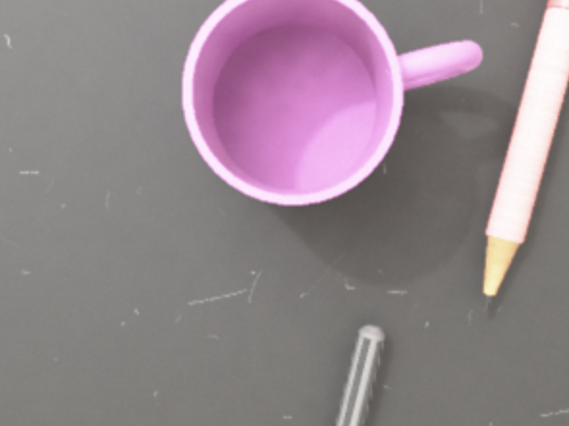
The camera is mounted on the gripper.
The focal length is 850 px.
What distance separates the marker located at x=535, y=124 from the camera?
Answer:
362 mm
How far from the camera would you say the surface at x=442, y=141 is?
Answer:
380 mm
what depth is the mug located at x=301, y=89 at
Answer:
376 mm
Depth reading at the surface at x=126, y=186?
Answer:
383 mm
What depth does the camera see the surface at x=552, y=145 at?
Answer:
379 mm
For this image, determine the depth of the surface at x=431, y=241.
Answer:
382 mm
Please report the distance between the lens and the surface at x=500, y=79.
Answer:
378 mm
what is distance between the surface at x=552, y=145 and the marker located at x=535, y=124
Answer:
22 mm
